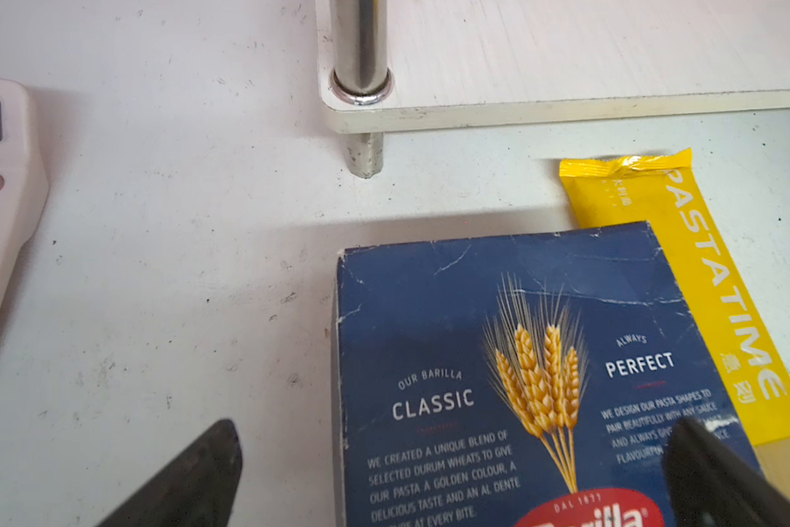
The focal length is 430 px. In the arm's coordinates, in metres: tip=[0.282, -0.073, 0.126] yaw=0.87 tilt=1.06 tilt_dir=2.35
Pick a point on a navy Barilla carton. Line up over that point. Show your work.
Navy Barilla carton: at (496, 358)
Going straight down, the gripper lands at: (422, 467)
Offset right in the image ≈ 0.025 m
Offset up in the image ≈ 0.032 m
Image right, in the arm's axes = (cos(yaw), sin(yaw)) = (cos(0.87), sin(0.87)) = (0.645, 0.764)
Image up, in the arm's axes = (-sin(yaw), cos(yaw)) = (-0.764, 0.645)
Move = offset right × image right + offset up × image up = 0.025 × (0.645, 0.764) + 0.032 × (-0.764, 0.645) = (-0.008, 0.040) m
Goal = tip + move = (0.282, -0.073) + (-0.008, 0.040) = (0.274, -0.033) m
Distance to move = √((-0.008)² + 0.040²) = 0.041 m
Lined up already (within 0.02 m)? 0.041 ≥ 0.02, so no
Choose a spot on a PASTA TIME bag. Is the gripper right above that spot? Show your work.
PASTA TIME bag: at (714, 293)
Going straight down, the gripper lands at: (422, 467)
Offset right in the image ≈ 0.155 m
Offset up in the image ≈ 0.076 m
Image right, in the arm's axes = (cos(yaw), sin(yaw)) = (cos(0.87), sin(0.87)) = (0.645, 0.764)
Image up, in the arm's axes = (-sin(yaw), cos(yaw)) = (-0.764, 0.645)
Move = offset right × image right + offset up × image up = 0.155 × (0.645, 0.764) + 0.076 × (-0.764, 0.645) = (0.042, 0.167) m
Goal = tip + move = (0.282, -0.073) + (0.042, 0.167) = (0.324, 0.094) m
Distance to move = √(0.042² + 0.167²) = 0.172 m
Lined up (within 0.02 m)? 0.172 ≥ 0.02, so no
